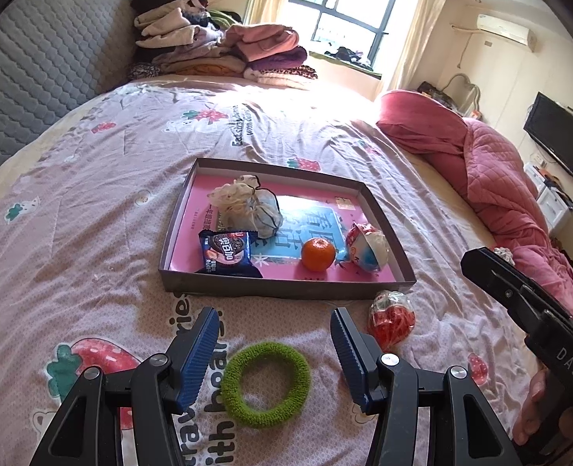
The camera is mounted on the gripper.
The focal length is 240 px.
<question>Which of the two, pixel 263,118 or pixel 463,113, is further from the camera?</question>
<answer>For pixel 263,118 versus pixel 463,113, the deeper object is pixel 463,113.</answer>
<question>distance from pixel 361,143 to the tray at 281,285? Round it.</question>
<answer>The segment joining pixel 361,143 and the tray at 281,285 has a length of 0.54 m.</answer>
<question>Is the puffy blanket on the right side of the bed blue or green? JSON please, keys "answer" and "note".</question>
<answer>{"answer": "neither", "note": "the puffy blanket on the right is pinkish red"}</answer>
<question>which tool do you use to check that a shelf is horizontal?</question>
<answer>a spirit level</answer>
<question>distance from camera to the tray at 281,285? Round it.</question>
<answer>Measured from the camera, the tray at 281,285 is 0.23 m away.</answer>
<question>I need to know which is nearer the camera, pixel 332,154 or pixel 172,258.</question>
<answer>Of pixel 332,154 and pixel 172,258, the camera is closer to pixel 172,258.</answer>
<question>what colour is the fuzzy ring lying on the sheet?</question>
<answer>green</answer>
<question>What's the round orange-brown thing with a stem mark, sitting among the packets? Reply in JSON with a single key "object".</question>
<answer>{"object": "a small round fruit or vegetable, maybe an onion or tomato"}</answer>
